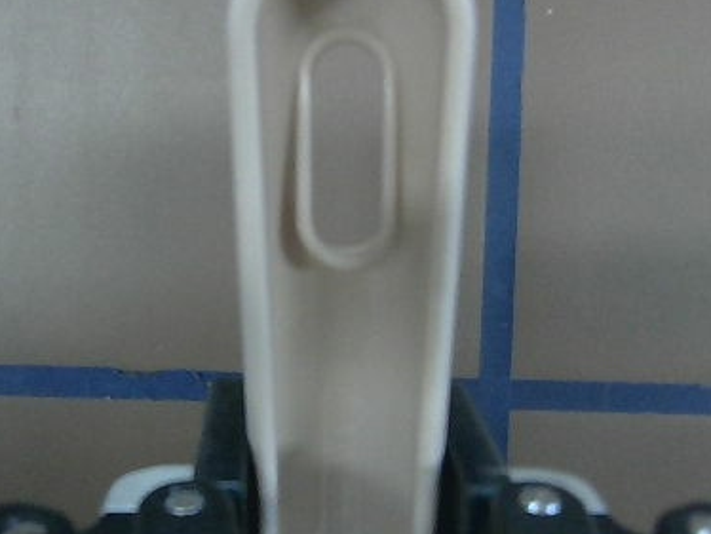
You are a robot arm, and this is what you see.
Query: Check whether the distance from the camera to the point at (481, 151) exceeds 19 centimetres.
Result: yes
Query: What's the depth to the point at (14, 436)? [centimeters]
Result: 26.8 centimetres
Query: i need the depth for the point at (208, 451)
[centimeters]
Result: 12.6 centimetres
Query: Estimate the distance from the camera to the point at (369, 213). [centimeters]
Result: 26.8 centimetres
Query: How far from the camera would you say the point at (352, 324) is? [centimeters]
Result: 14.1 centimetres
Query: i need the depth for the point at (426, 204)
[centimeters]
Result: 13.9 centimetres
